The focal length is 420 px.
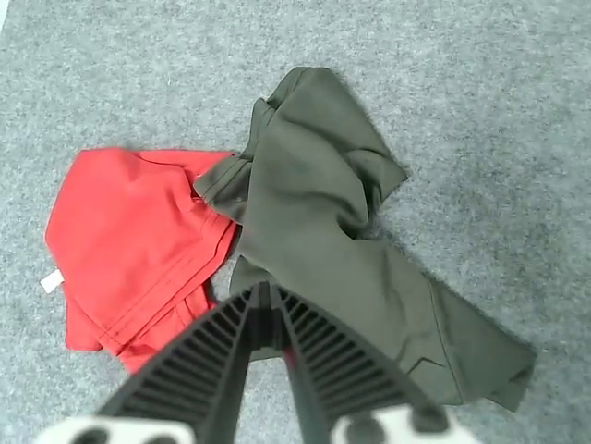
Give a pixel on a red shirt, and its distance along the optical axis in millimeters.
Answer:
[129,241], 328 millimeters

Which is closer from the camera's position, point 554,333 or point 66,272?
point 554,333

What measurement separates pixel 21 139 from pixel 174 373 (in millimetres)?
416

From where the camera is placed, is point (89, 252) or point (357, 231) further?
point (89, 252)

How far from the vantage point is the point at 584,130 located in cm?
30.4

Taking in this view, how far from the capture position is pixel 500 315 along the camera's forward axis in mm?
291

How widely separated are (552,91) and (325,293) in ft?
0.76

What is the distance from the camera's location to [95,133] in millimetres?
393

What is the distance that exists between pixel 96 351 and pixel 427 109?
0.32 m

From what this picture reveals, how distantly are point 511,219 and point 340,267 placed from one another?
137mm

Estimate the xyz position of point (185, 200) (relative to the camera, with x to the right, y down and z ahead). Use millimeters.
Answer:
(-86, -18, 330)

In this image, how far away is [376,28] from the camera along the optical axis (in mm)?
356

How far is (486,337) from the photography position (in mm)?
285

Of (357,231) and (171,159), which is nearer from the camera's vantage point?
(357,231)

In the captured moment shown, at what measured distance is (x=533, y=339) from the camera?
284 millimetres

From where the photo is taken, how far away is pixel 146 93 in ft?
1.28

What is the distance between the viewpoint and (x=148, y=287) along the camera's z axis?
0.32 metres

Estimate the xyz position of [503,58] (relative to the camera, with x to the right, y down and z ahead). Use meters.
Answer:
(0.164, -0.128, 0.327)
